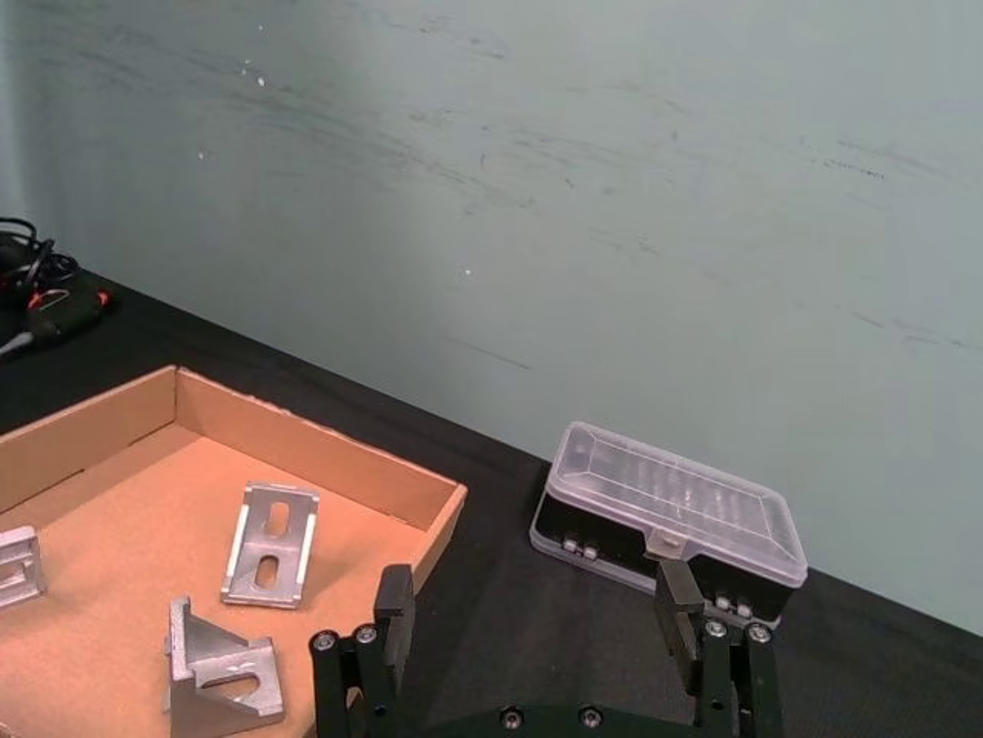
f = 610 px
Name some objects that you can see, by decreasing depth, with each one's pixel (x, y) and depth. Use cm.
1. black electronic device: [52, 315], 42.4 cm
2. clear plastic box: [684, 509], 36.5 cm
3. brown cardboard box: [131, 492], 32.2 cm
4. silver metal bracket: [289, 551], 30.8 cm
5. silver metal bracket: [201, 654], 24.5 cm

